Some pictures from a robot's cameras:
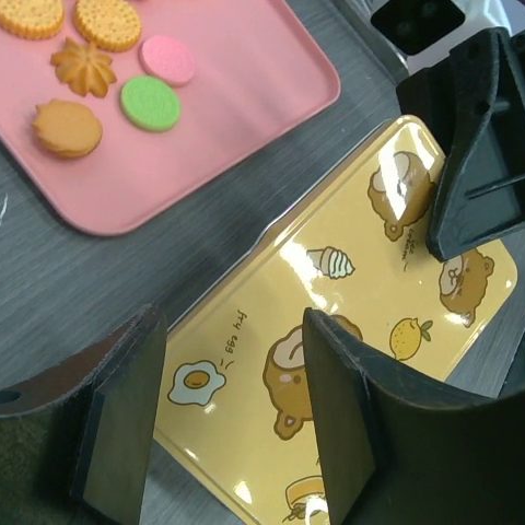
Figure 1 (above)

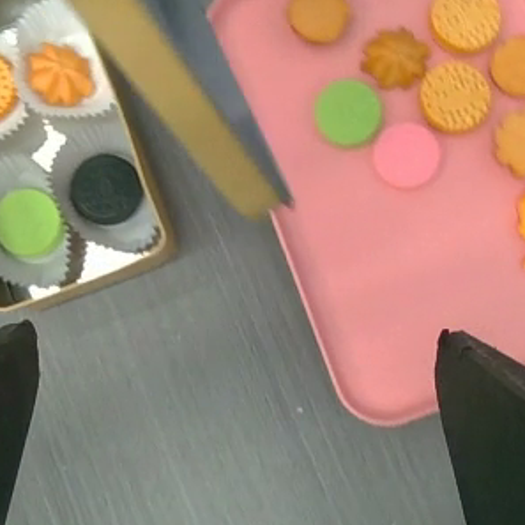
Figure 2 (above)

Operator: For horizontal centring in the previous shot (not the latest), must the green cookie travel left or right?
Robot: Right.
